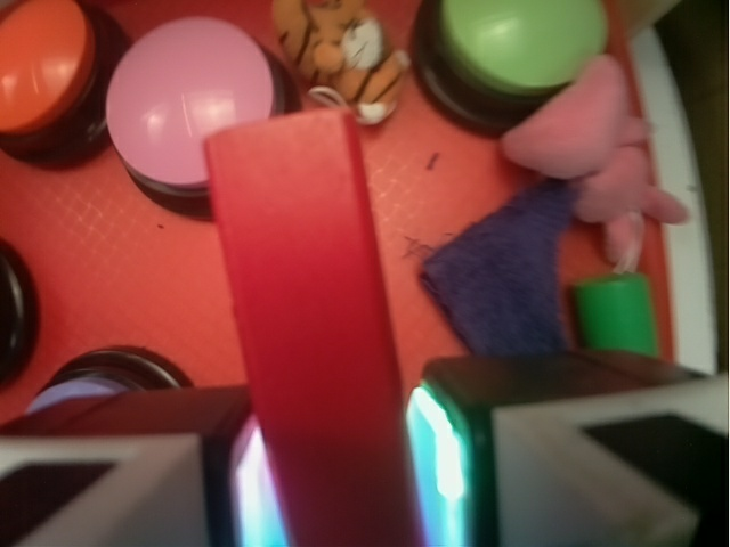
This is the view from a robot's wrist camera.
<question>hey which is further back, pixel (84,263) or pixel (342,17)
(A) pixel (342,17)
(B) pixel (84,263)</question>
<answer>B</answer>
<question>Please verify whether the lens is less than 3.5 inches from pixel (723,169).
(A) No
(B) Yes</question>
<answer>A</answer>
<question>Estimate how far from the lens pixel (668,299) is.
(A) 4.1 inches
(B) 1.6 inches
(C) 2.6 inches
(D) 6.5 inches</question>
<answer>D</answer>
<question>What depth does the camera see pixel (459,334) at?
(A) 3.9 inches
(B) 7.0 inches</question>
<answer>B</answer>
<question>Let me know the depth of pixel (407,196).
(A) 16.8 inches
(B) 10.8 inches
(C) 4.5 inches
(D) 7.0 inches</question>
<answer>D</answer>
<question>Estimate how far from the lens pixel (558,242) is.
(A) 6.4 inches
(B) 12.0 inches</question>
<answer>A</answer>
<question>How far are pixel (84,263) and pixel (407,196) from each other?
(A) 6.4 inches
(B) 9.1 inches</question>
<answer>A</answer>
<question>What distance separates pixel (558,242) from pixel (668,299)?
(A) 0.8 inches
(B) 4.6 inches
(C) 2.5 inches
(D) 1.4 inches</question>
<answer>C</answer>
